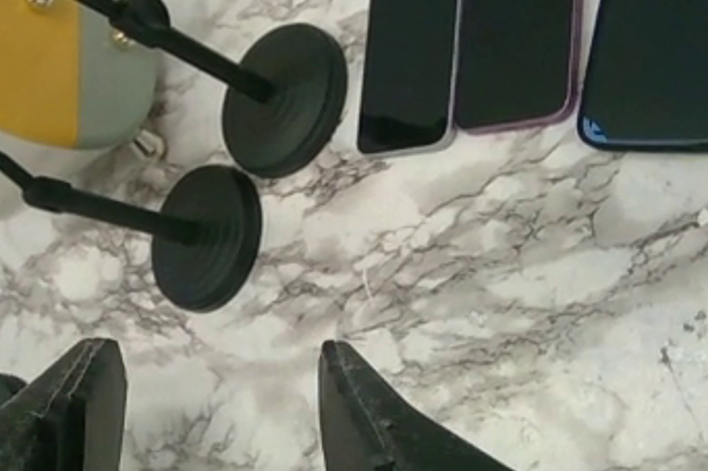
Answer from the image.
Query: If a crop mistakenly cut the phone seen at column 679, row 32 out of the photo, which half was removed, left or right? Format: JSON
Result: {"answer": "right"}
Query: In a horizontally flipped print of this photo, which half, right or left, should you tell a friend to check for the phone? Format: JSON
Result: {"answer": "left"}
